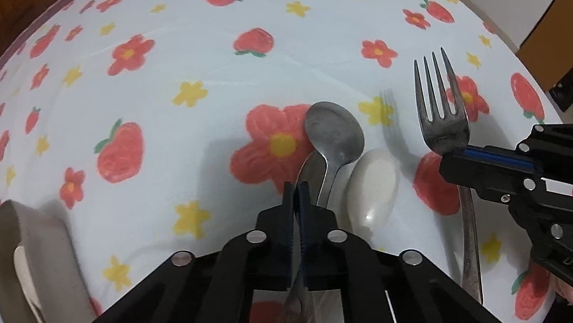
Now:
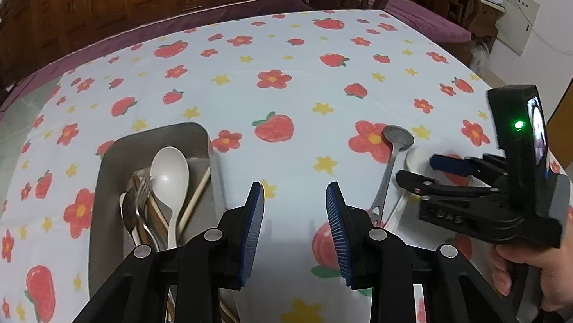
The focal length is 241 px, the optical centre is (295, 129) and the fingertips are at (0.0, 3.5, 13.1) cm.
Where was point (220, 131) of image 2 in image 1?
[65, 170]
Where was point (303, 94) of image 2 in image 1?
[165, 70]
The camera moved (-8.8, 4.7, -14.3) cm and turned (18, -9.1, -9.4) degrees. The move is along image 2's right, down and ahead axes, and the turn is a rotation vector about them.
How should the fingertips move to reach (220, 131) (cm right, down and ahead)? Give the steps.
In image 1: (65, 170)
Lens distortion: too large to triangulate
Depth by eye ≈ 29.2 cm
Right of the camera ≈ -9.5 cm
Down from the camera ≈ 0.3 cm
From the fingertips = (right, down, depth) - fingertips = (-9.5, 0.3, 29.2) - (0.0, 3.5, 13.1) = (-9.5, -3.2, 16.1) cm
Between the fingers? no
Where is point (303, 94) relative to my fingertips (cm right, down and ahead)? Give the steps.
In image 1: (165, 70)
Lens distortion: too large to triangulate
Depth by eye ≈ 34.9 cm
Right of the camera = (x - centre x) × depth / focal length = (303 - 295) × 34.9 / 241 = 1.2 cm
Down from the camera = (y - centre y) × depth / focal length = (94 - 129) × 34.9 / 241 = -5.1 cm
From the fingertips = (right, down, depth) - fingertips = (1.2, -5.1, 34.9) - (0.0, 3.5, 13.1) = (1.2, -8.6, 21.8) cm
Between the fingers? no
